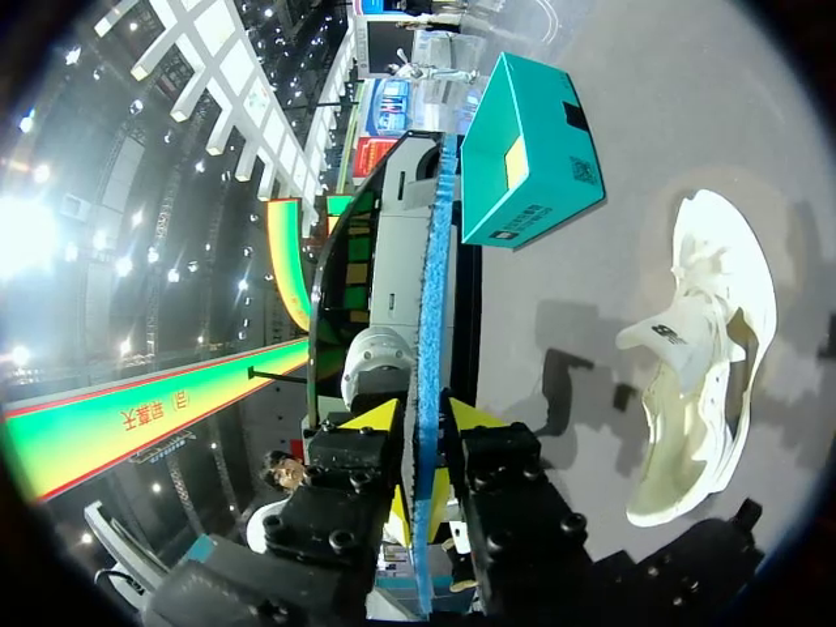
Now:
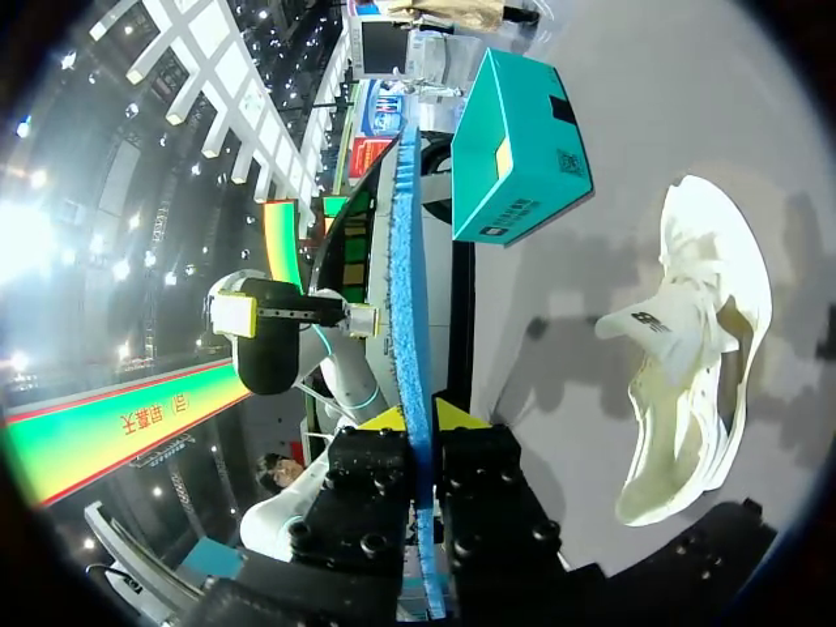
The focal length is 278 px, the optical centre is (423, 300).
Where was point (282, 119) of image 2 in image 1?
[287, 117]
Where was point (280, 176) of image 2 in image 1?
[284, 175]
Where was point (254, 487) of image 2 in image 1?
[253, 485]
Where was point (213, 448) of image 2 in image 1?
[213, 445]
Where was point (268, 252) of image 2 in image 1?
[271, 250]
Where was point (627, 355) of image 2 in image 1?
[641, 364]
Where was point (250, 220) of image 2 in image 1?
[253, 218]
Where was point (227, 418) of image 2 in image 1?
[228, 415]
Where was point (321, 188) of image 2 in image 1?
[325, 187]
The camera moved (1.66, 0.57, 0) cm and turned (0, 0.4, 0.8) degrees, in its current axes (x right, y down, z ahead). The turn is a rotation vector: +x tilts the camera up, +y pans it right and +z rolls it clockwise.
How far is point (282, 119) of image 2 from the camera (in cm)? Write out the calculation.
Same point in image 1: (287, 117)
Lens distortion: too large to triangulate
Depth by eye ≈ 543.7 cm
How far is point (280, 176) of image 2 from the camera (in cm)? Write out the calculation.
Same point in image 1: (284, 175)
Lens distortion: too large to triangulate
Depth by eye ≈ 586.3 cm
